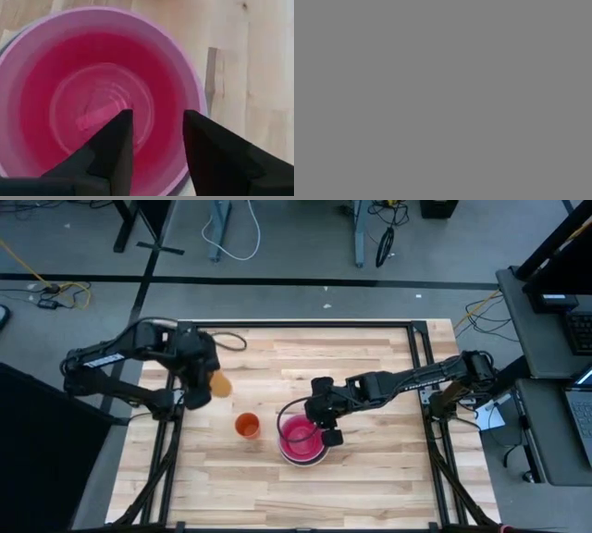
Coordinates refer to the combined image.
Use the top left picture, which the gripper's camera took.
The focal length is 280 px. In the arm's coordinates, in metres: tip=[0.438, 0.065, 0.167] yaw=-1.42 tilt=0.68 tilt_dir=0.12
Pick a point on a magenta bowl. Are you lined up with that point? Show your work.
Magenta bowl: pixel (88, 99)
Spot straight below the gripper: (140, 143)
Gap right in the image ≈ -0.047 m
Gap up in the image ≈ 0.039 m
Image right, in the arm's axes = (cos(yaw), sin(yaw)) = (cos(-1.42), sin(-1.42)) = (0.150, -0.989)
Image up, in the arm's axes = (-sin(yaw), cos(yaw)) = (0.989, 0.150)
Move = gap right · image right + gap up · image up = -0.047 · (0.150, -0.989) + 0.039 · (0.989, 0.150) = (0.032, 0.052) m
Target = tip + move = (0.438, 0.065) + (0.032, 0.052) = (0.470, 0.117) m
Distance to move = √(0.032² + 0.052²) = 0.061 m
Lined up (within 0.02 m)? 0.061 ≥ 0.02, so no
